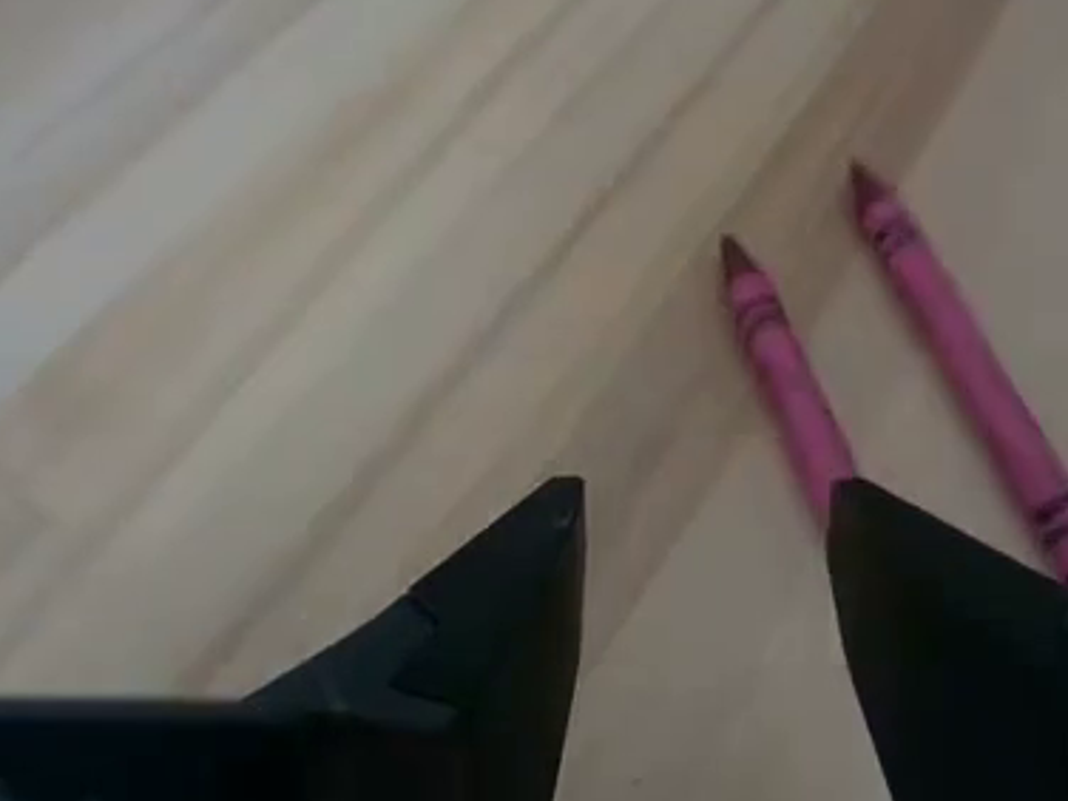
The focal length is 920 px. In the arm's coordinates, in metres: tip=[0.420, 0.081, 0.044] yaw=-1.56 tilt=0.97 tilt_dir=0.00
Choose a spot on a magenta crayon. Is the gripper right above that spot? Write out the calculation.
Magenta crayon: at (1032, 472)
Spot straight below the gripper: (691, 644)
Offset right in the image ≈ 0.058 m
Offset up in the image ≈ 0.028 m
Image right, in the arm's axes = (cos(yaw), sin(yaw)) = (cos(-1.56), sin(-1.56)) = (0.011, -1.000)
Image up, in the arm's axes = (-sin(yaw), cos(yaw)) = (1.000, 0.011)
Move = offset right × image right + offset up × image up = 0.058 × (0.011, -1.000) + 0.028 × (1.000, 0.011) = (0.029, -0.058) m
Target = tip + move = (0.420, 0.081) + (0.029, -0.058) = (0.449, 0.023) m
Distance to move = √(0.029² + (-0.058)²) = 0.065 m
Lined up (within 0.02 m)? 0.065 ≥ 0.02, so no
